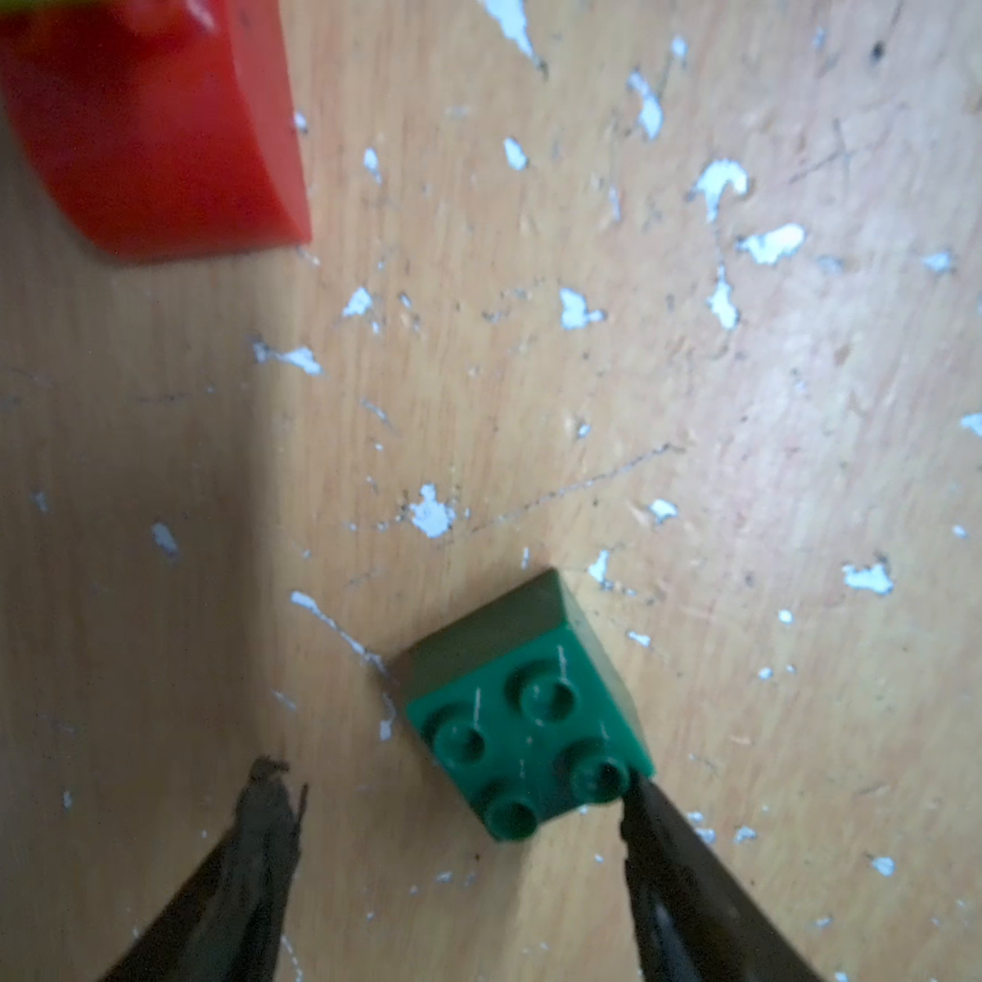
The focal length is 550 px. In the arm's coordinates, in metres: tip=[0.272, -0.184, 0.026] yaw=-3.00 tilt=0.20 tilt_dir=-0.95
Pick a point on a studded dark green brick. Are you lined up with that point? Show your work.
Studded dark green brick: pixel (524, 731)
Going straight down, the gripper lands at: (448, 794)
Gap right in the picture ≈ 0.013 m
Gap up in the picture ≈ 0.014 m
Picture right, in the arm's axes = (cos(yaw), sin(yaw)) = (cos(-3.00), sin(-3.00)) = (-0.990, -0.141)
Picture up, in the arm's axes = (-sin(yaw), cos(yaw)) = (0.141, -0.990)
Move = gap right × picture right + gap up × picture up = 0.013 × (-0.990, -0.141) + 0.014 × (0.141, -0.990) = (-0.011, -0.016) m
Target = tip + move = (0.272, -0.184) + (-0.011, -0.016) = (0.261, -0.200) m
Distance to move = √((-0.011)² + (-0.016)²) = 0.019 m
Lined up (within 0.02 m)? 0.019 < 0.02, so yes
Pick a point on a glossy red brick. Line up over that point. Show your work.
Glossy red brick: pixel (152, 146)
Going straight down, the gripper lands at: (448, 794)
Gap right in the picture ≈ -0.036 m
Gap up in the picture ≈ 0.096 m
Picture right, in the arm's axes = (cos(yaw), sin(yaw)) = (cos(-3.00), sin(-3.00)) = (-0.990, -0.141)
Picture up, in the arm's axes = (-sin(yaw), cos(yaw)) = (0.141, -0.990)
Move = gap right × picture right + gap up × picture up = -0.036 × (-0.990, -0.141) + 0.096 × (0.141, -0.990) = (0.049, -0.090) m
Target = tip + move = (0.272, -0.184) + (0.049, -0.090) = (0.321, -0.274) m
Distance to move = √(0.049² + (-0.090)²) = 0.102 m
Lined up before the move (within 0.02 m)? 0.102 ≥ 0.02, so no
